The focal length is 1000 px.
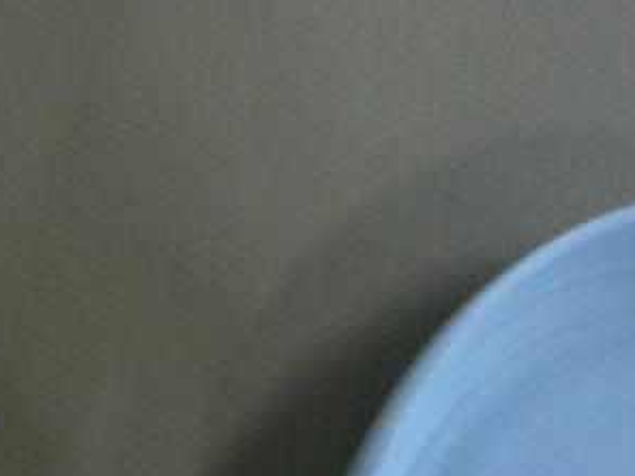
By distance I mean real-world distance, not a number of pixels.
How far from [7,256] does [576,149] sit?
124 millimetres

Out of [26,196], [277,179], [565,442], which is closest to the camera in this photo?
[26,196]

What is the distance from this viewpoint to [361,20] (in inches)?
7.97

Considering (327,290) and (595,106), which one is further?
(595,106)

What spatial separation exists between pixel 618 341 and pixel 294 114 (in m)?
0.09

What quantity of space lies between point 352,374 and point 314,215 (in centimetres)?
3.2

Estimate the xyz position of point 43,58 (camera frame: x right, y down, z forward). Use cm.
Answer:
(-4.9, -3.2, 17.5)

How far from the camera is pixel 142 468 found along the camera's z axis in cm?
18.0

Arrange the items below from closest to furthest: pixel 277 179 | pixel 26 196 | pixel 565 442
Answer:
pixel 26 196 → pixel 277 179 → pixel 565 442

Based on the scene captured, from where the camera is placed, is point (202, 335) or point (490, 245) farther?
point (490, 245)

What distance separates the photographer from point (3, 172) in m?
0.17

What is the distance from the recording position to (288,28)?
0.20m

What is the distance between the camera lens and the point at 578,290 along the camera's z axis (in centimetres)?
20.8

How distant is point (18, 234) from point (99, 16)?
42 mm

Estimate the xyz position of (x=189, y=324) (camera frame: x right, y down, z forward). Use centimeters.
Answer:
(-2.4, 1.6, 18.5)

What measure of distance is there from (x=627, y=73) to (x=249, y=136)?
0.09 m

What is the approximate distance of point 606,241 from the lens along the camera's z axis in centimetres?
19.8

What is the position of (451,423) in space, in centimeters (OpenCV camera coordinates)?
(2.6, 3.7, 19.9)

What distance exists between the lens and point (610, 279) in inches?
8.30

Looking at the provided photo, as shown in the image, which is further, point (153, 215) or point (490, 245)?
point (490, 245)

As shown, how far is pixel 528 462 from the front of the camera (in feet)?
0.70

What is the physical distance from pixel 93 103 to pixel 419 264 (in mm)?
73

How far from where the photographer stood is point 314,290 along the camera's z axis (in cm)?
19.5
